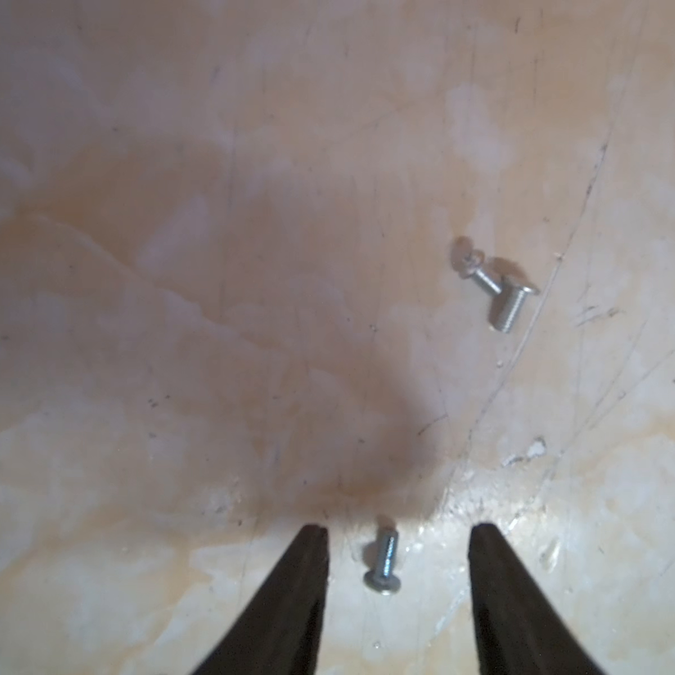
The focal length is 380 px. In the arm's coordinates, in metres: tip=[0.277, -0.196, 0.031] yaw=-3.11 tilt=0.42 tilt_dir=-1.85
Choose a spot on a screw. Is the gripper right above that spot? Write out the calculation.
Screw: pixel (383, 582)
Spot straight below the gripper: (384, 501)
Gap right in the picture: about -0.002 m
Gap up in the picture: about -0.025 m
Picture right, in the arm's axes = (cos(yaw), sin(yaw)) = (cos(-3.11), sin(-3.11)) = (-1.000, -0.032)
Picture up, in the arm's axes = (-sin(yaw), cos(yaw)) = (0.032, -1.000)
Move = gap right * picture right + gap up * picture up = -0.002 * (-1.000, -0.032) + (-0.025) * (0.032, -1.000) = (0.001, 0.025) m
Target = tip + move = (0.277, -0.196) + (0.001, 0.025) = (0.278, -0.171) m
Distance to move = sqrt(0.001^2 + 0.025^2) = 0.025 m
Lined up (within 0.02 m)? 0.025 >= 0.02, so no
